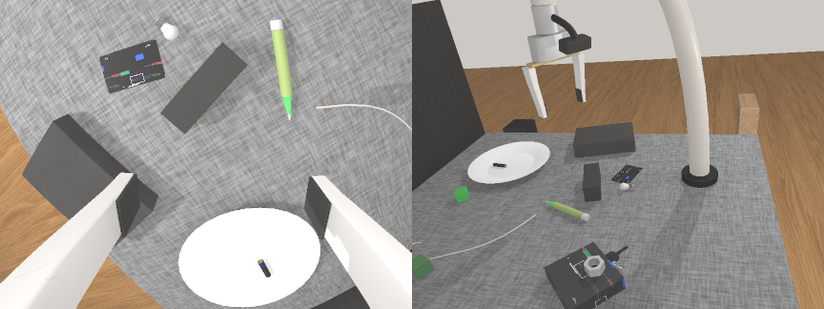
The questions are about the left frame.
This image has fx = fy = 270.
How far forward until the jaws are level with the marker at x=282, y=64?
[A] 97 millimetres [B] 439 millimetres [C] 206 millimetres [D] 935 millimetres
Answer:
[C]
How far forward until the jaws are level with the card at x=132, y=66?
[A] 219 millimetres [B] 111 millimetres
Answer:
[A]
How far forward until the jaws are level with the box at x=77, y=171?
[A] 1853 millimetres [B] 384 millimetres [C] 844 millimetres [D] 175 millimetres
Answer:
[D]
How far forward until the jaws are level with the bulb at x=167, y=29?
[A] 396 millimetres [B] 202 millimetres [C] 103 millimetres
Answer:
[B]
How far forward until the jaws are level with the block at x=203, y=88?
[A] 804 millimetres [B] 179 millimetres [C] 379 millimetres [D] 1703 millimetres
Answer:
[B]
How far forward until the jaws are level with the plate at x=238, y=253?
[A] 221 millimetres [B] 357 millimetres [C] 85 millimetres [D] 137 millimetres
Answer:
[A]
